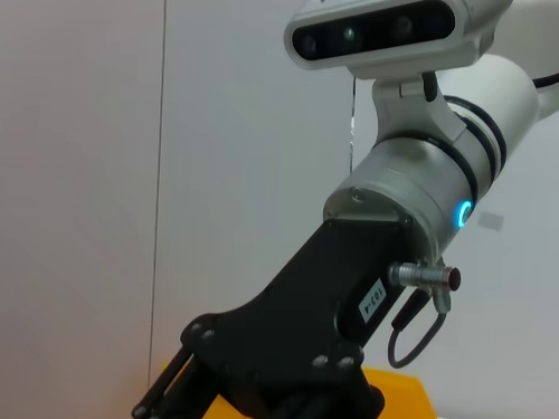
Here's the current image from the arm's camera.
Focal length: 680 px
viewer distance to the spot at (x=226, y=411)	55.9 centimeters
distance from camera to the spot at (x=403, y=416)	60.4 centimeters
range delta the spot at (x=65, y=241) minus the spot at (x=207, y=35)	-15.8 centimeters
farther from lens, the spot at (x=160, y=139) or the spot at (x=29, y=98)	the spot at (x=160, y=139)
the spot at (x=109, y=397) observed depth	59.6 centimeters
